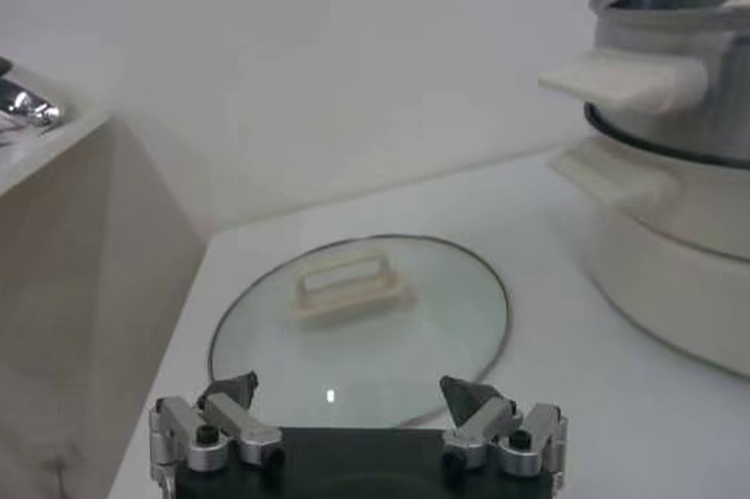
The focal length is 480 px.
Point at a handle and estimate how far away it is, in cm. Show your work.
Location: (649, 84)
Edges: (549, 72), (705, 89)
Span in the image = sqrt((705 - 549)^2 + (89 - 72)^2) = 157 px
Physical span: about 8.5 cm
Distance from the camera = focal length * physical span / span in the image = 480 * 8.5 / 157 = 26.0 cm
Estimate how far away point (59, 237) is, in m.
0.701
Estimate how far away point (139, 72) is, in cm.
58.4
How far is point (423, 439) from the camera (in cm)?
16.4
